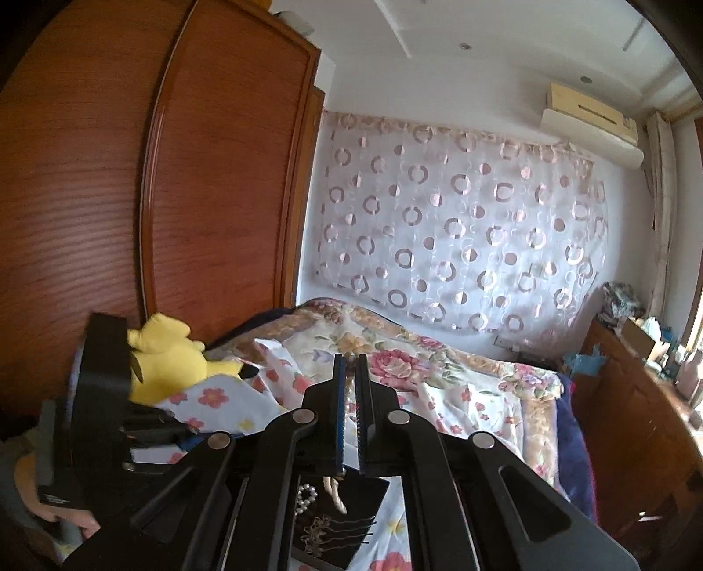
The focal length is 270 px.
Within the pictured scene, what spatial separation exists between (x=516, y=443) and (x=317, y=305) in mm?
1110

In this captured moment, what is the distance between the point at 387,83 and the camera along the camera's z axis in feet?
5.474

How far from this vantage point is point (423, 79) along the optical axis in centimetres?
154.3

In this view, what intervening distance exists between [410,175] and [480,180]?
508 millimetres

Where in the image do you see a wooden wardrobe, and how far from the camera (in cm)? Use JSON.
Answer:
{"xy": [131, 197], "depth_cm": 56.9}

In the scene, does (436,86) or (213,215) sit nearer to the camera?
(213,215)

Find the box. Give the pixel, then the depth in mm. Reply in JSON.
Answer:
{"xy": [373, 487], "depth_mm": 255}

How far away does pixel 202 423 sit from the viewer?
1.137ft

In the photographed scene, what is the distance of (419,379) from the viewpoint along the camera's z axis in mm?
1000

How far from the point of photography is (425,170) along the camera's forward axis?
1745 millimetres

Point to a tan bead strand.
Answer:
(336, 494)

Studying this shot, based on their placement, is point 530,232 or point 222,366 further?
point 530,232

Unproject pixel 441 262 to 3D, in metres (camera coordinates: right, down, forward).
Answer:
(0.660, -0.241, 1.871)

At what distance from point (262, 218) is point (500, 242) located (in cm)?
152.3

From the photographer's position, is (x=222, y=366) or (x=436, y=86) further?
(x=436, y=86)

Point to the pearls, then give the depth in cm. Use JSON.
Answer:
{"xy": [305, 496], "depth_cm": 26.1}

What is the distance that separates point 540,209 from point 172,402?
209.0cm

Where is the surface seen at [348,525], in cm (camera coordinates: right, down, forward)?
(-0.2, 24.6, 21.2)

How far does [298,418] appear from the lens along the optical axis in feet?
0.249

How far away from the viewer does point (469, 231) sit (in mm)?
1731

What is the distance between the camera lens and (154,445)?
14.1 cm
